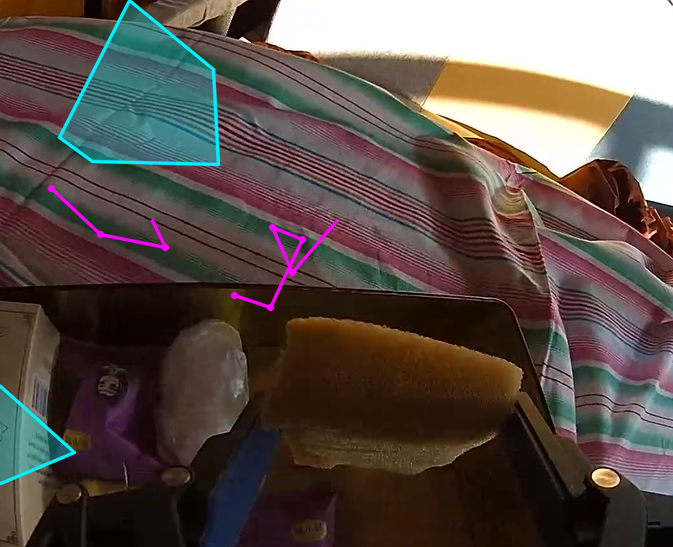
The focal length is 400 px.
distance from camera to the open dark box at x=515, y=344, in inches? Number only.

7.0

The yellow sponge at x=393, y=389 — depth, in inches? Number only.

4.0

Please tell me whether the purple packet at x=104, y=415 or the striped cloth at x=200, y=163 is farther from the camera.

striped cloth

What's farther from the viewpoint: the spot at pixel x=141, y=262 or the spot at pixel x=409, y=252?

spot at pixel x=409, y=252

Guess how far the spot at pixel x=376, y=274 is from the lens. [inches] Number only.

9.5

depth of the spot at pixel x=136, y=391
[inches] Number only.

5.5

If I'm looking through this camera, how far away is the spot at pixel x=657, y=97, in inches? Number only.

23.0

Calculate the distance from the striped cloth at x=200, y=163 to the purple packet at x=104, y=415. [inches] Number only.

6.9

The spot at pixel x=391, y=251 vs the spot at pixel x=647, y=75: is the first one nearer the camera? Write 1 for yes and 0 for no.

1

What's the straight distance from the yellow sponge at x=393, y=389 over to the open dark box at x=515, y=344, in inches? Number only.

4.2

